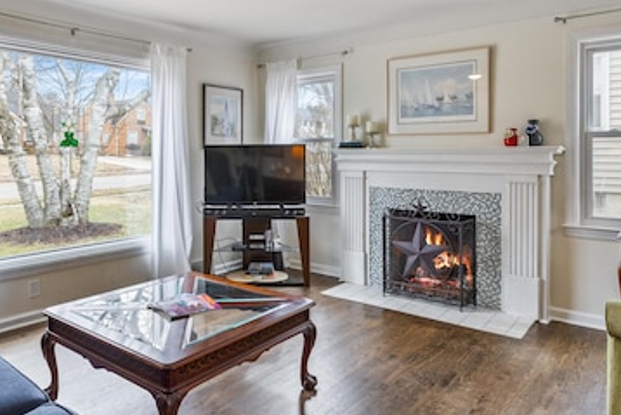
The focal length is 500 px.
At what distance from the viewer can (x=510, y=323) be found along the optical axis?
3847mm

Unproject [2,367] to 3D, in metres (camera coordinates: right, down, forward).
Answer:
(-1.17, 0.60, 1.87)

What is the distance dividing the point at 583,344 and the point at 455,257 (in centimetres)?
105

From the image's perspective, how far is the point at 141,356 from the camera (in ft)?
6.42

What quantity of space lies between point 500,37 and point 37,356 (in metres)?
3.97

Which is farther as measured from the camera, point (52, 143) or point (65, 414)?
point (52, 143)

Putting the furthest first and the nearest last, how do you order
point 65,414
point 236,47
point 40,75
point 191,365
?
point 236,47 → point 40,75 → point 191,365 → point 65,414

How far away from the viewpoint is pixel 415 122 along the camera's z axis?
4453 mm

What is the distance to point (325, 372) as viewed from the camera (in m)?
2.97

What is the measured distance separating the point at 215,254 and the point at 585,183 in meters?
3.20

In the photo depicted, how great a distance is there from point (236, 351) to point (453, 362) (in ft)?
5.03

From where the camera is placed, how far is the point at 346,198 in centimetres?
479

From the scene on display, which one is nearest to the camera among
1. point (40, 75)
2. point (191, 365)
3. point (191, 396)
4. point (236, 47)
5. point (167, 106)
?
point (191, 365)

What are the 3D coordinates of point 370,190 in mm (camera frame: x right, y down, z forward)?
(522, -177, 4675)

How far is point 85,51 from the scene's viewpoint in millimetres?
3673

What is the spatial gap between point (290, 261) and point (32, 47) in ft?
10.2

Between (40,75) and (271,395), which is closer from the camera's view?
(271,395)

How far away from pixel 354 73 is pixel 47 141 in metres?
2.75

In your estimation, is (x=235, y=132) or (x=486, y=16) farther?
(x=235, y=132)

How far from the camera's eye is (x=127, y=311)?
2423mm

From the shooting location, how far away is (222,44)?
15.8ft

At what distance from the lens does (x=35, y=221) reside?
363 cm

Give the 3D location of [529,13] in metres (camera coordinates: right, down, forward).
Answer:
(1.62, -1.46, 3.81)
